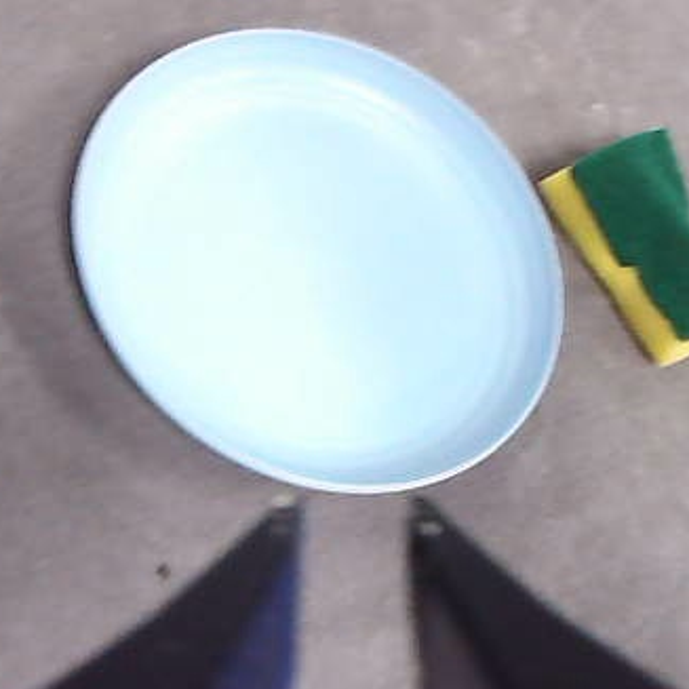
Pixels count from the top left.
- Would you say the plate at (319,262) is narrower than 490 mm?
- Yes.
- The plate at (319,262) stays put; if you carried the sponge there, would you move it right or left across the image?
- Left.
